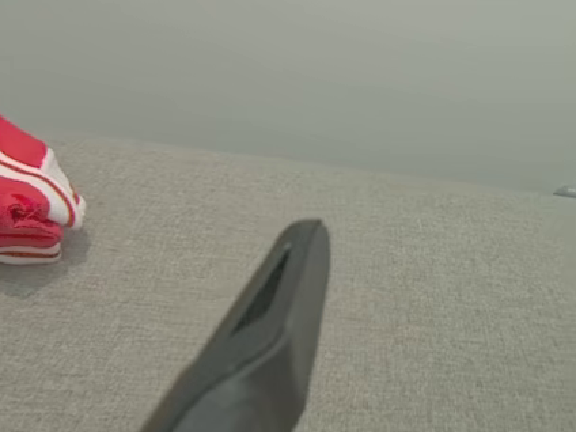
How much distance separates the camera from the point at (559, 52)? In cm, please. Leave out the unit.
65.4
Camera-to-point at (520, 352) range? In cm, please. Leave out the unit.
28.8
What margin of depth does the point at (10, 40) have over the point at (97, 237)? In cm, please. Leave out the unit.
38.1
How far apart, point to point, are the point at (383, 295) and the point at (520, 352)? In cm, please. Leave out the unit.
6.8
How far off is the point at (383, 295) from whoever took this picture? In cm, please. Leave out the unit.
31.9
